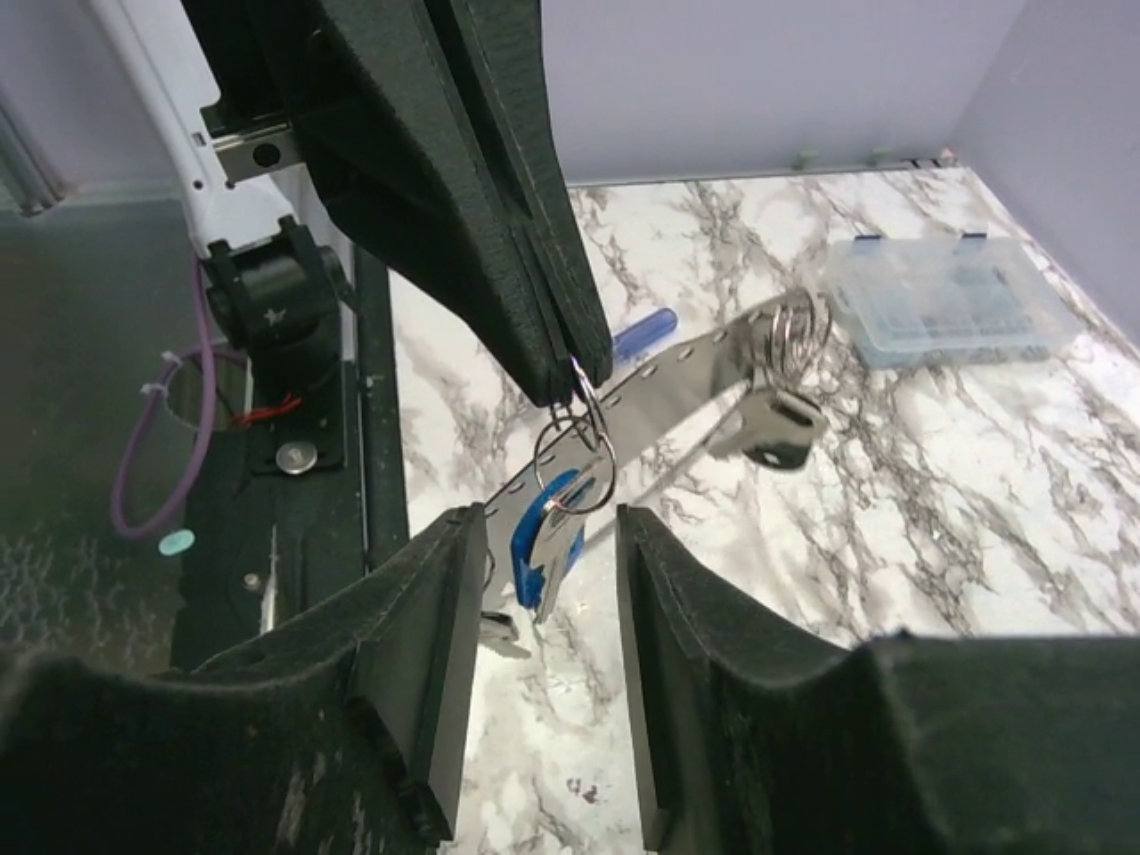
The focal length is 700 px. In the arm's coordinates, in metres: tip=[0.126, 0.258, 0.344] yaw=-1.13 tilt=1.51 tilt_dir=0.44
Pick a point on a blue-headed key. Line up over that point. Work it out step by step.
Blue-headed key: pixel (537, 544)
Where the gripper would land: (547, 532)
Offset right in the picture ≈ -0.002 m
Offset up in the picture ≈ 0.001 m
Picture right, in the arm's axes = (cos(yaw), sin(yaw)) = (cos(-1.13), sin(-1.13)) = (0.427, -0.904)
Picture up, in the arm's axes = (-sin(yaw), cos(yaw)) = (0.904, 0.427)
Move = offset right × picture right + offset up × picture up = -0.002 × (0.427, -0.904) + 0.001 × (0.904, 0.427) = (0.000, 0.002) m
New position = tip + move = (0.126, 0.258) + (0.000, 0.002) = (0.126, 0.260) m
Distance to move = √(0.000² + 0.002²) = 0.002 m
Lined up already (within 0.02 m)? 0.002 < 0.02, so yes
